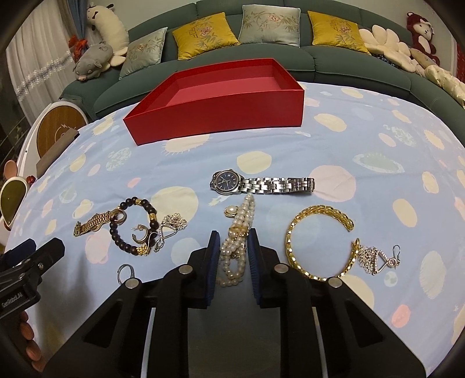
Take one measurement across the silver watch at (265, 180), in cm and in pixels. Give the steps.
Real span ≈ 9.1 cm
Endpoints: (210, 182), (313, 179)
Apparent span = √((313 − 210)² + (182 − 179)²) = 103 px
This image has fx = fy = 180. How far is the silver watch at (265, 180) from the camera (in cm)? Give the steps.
Depth = focal length × real span ÷ apparent span = 180 × 9.1 ÷ 103 = 15.9 cm
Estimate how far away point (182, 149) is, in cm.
20.9
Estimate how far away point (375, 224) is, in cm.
11.0
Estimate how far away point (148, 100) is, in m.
0.260
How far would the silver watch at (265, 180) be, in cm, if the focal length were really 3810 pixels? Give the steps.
Depth = focal length × real span ÷ apparent span = 3810 × 9.1 ÷ 103 = 336.6 cm
